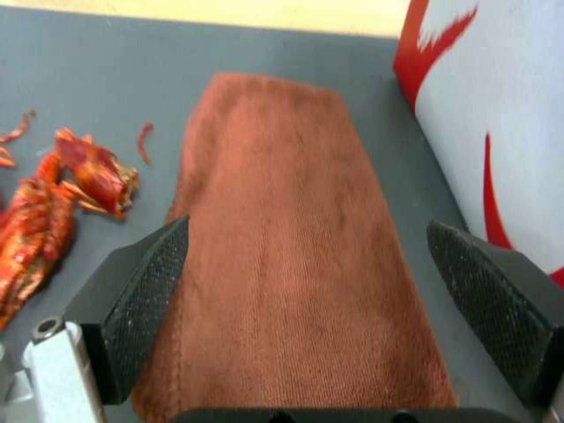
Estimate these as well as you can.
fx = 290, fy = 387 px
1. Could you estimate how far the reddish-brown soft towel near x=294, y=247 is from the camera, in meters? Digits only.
0.156
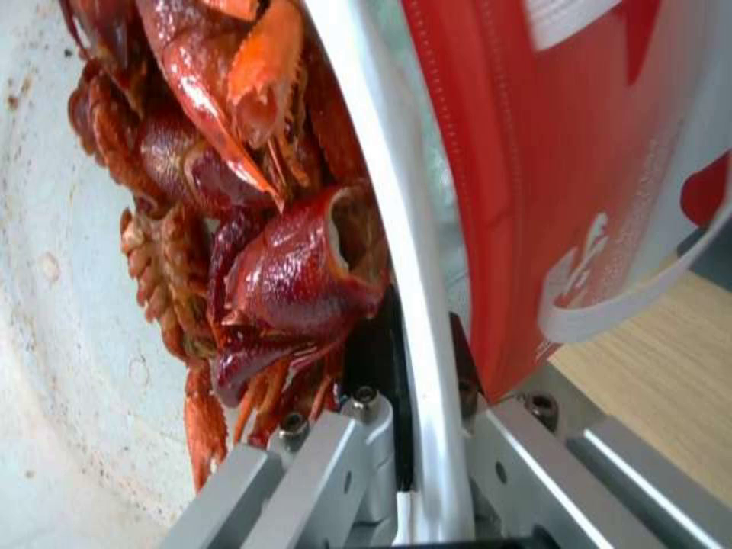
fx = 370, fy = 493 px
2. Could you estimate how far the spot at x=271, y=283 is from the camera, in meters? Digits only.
0.097
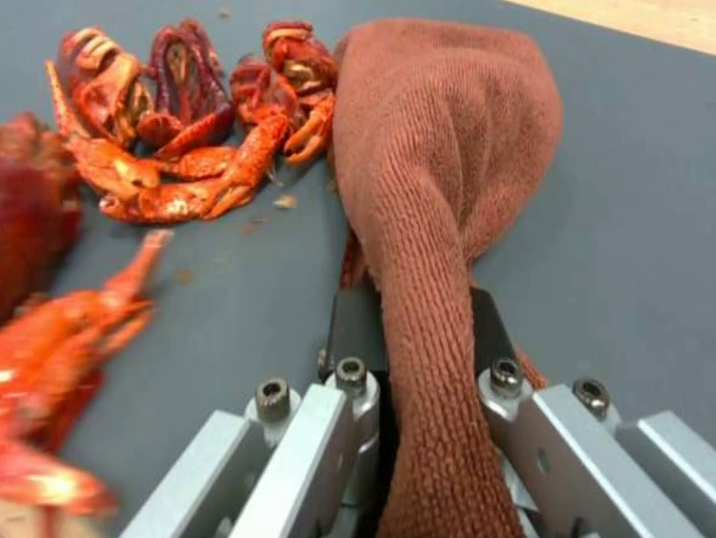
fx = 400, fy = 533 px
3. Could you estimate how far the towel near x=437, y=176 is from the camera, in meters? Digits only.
0.115
